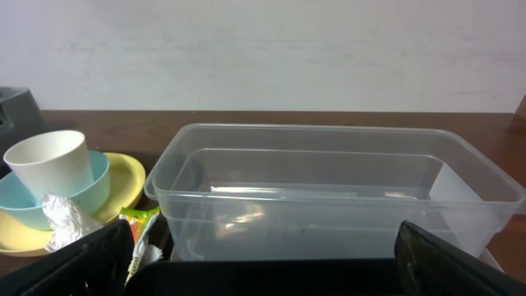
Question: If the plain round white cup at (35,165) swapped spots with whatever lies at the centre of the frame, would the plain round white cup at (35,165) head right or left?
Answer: right

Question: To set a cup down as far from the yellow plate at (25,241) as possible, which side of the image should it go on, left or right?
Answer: right

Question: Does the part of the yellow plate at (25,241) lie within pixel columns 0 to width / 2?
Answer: yes

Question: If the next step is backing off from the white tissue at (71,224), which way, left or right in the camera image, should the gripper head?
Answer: right

